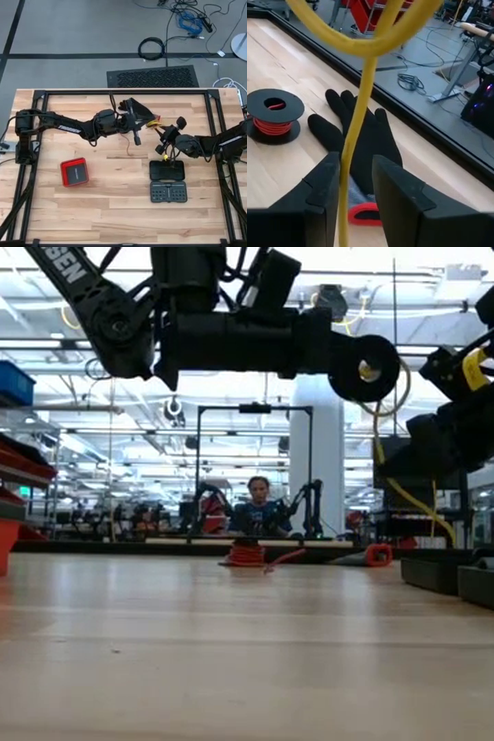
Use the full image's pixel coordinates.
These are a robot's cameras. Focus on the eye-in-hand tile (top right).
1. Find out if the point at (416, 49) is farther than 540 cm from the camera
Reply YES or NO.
NO
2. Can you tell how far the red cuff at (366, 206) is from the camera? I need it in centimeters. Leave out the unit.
19.7
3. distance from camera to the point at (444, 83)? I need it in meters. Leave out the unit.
3.034
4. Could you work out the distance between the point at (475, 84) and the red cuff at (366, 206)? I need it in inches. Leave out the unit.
125.3
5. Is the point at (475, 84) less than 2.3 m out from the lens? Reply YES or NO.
NO
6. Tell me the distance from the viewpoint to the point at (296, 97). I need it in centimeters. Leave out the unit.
26.5
